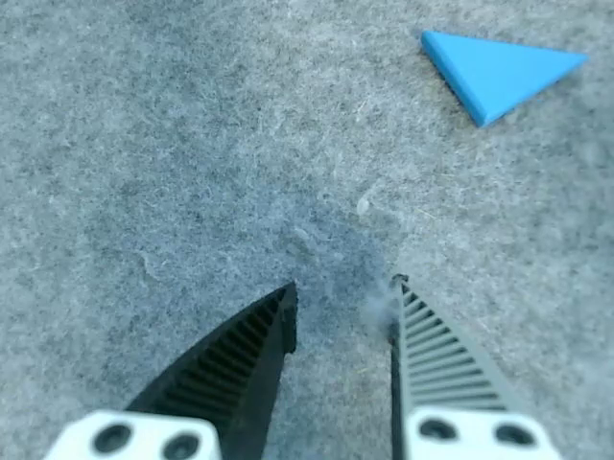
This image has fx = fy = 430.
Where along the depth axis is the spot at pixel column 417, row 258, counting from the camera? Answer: 13.3 centimetres
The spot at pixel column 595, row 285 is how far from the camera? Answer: 12.7 centimetres
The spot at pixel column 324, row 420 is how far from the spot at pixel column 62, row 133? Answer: 13.1 centimetres
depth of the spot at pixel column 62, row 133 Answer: 15.3 centimetres
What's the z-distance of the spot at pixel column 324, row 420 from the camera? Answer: 13.1 centimetres
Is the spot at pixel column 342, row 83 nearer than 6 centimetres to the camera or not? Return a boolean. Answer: false
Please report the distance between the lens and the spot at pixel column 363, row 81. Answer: 14.1 centimetres
